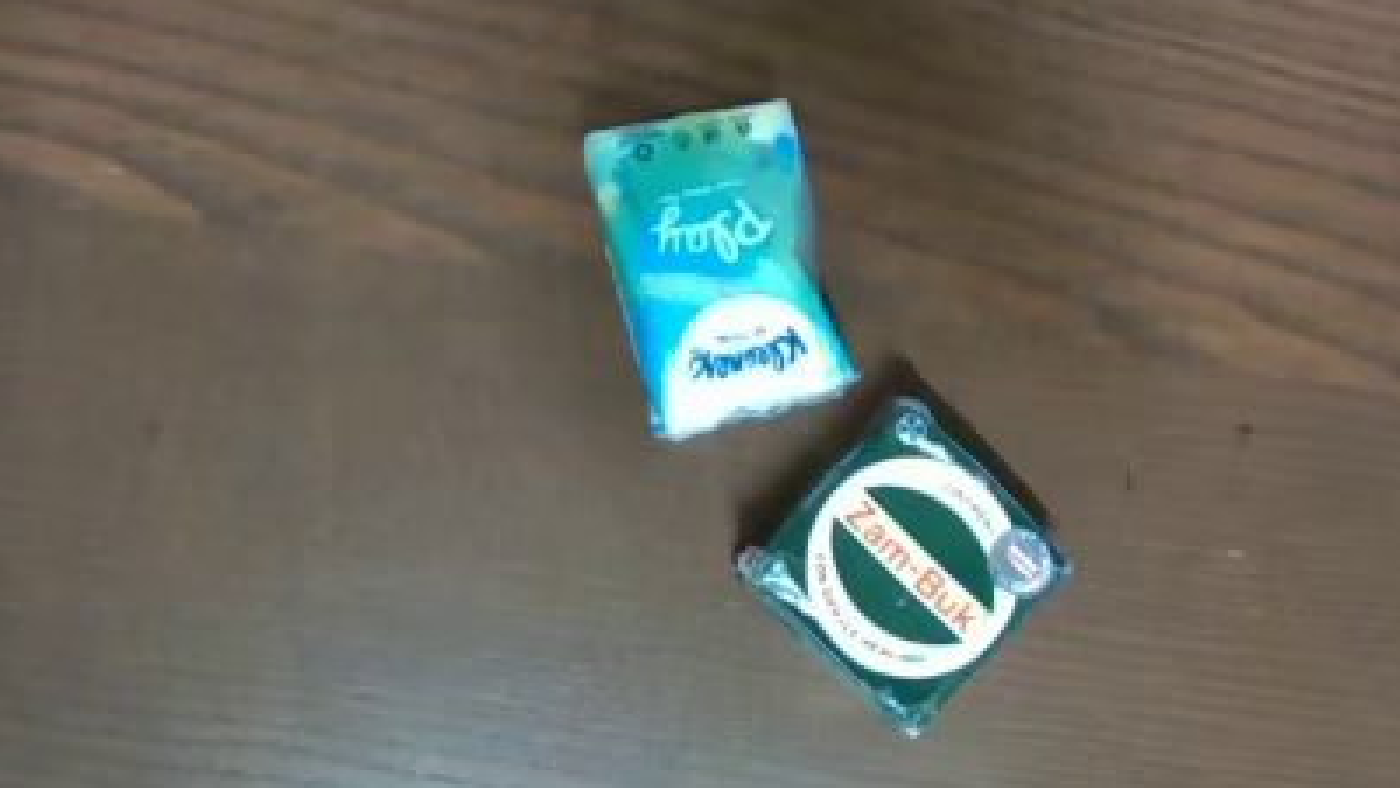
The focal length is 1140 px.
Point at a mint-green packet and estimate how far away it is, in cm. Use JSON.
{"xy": [701, 173], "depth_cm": 27.4}
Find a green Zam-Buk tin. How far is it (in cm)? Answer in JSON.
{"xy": [911, 562], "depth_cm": 29.1}
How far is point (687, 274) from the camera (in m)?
0.274
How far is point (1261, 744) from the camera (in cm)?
32.8
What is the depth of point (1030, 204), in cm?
31.8
